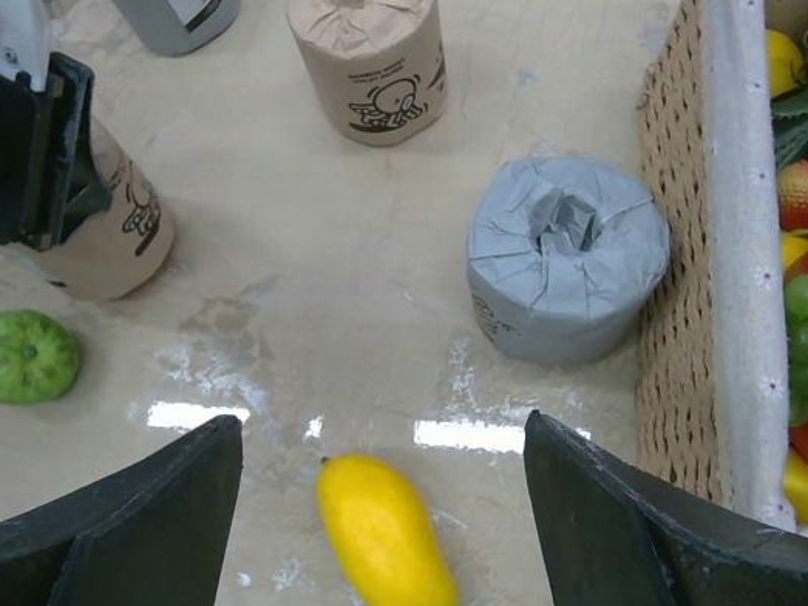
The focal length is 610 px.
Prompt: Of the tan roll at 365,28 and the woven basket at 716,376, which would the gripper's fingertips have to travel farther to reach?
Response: the tan roll

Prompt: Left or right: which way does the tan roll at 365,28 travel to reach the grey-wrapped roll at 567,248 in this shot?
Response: right

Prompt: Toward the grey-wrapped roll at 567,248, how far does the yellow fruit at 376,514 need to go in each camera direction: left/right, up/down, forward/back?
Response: 0.108 meters to the right, 0.157 meters up, 0.031 meters back

